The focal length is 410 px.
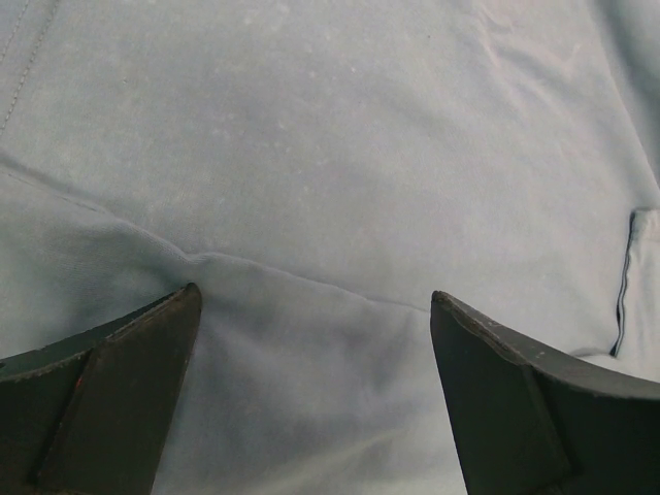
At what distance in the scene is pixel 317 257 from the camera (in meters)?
0.175

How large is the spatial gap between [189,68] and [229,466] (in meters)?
0.157

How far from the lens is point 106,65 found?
0.141 meters

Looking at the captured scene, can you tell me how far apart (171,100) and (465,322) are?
12.8 centimetres

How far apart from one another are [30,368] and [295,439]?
0.400ft

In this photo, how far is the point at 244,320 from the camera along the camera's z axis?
0.544 ft

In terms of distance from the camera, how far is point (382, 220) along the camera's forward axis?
19.0cm

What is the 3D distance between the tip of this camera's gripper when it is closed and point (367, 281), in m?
0.044

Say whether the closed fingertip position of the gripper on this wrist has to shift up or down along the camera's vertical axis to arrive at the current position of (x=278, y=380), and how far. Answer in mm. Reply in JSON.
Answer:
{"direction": "down", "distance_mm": 38}

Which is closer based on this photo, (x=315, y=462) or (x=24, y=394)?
(x=24, y=394)

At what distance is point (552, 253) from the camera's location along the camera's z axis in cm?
25.8

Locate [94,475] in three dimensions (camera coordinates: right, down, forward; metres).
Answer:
(-0.050, 0.048, 0.086)

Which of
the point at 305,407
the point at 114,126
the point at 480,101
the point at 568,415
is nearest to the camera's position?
the point at 568,415

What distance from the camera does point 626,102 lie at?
0.303 meters

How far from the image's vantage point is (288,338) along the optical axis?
0.576 feet

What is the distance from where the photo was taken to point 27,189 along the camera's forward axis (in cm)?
12.8

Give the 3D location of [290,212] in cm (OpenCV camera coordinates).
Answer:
(-1.6, -1.5, 16.8)

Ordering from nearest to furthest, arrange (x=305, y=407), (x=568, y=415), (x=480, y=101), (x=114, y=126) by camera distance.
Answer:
(x=568, y=415) → (x=114, y=126) → (x=305, y=407) → (x=480, y=101)

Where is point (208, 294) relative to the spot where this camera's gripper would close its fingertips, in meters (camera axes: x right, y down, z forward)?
(-0.041, 0.000, 0.009)

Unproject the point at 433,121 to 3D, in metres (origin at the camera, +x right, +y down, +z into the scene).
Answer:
(0.056, -0.069, 0.214)

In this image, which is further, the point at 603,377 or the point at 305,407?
the point at 305,407

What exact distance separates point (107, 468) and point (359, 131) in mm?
158

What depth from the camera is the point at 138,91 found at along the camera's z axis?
14.4 centimetres

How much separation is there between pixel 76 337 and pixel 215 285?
6.5 centimetres

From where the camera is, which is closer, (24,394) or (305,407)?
(24,394)

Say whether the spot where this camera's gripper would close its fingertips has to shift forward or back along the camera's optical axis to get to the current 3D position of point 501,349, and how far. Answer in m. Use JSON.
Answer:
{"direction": "back", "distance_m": 0.059}

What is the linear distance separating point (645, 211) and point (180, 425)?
1.157 feet
